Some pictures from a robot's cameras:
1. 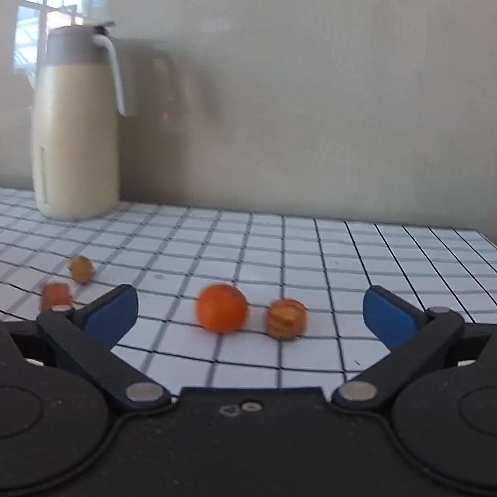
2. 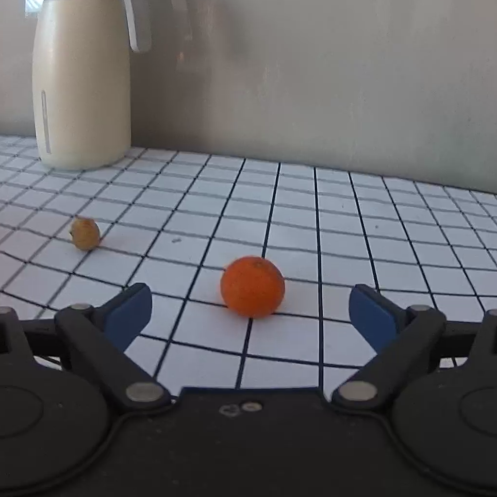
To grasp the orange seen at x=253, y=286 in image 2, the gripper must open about 1.7 inches.
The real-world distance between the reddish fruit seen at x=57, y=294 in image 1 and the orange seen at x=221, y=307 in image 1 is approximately 5.5 inches.
